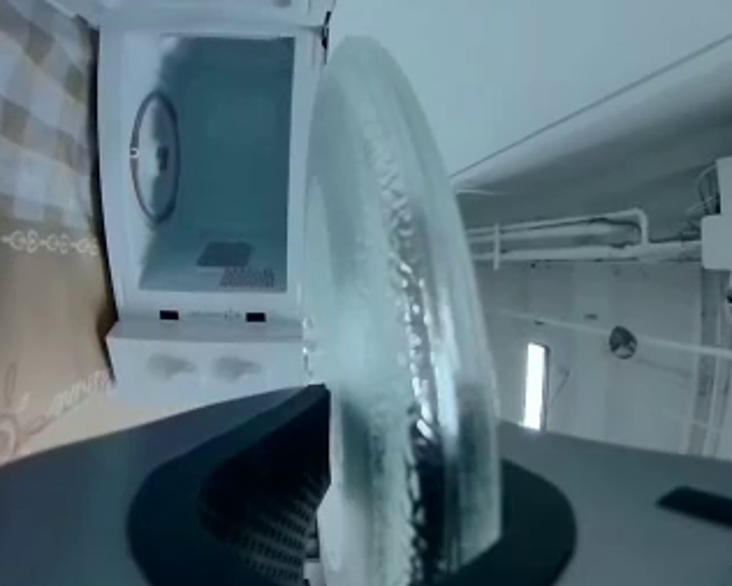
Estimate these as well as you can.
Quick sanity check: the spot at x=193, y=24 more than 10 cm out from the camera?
Yep
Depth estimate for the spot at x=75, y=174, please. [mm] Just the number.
264
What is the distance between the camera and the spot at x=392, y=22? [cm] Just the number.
72.9
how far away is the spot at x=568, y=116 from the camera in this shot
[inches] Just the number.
49.3
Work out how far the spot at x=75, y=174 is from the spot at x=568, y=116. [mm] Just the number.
1642
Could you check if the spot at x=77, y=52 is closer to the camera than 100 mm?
Nope
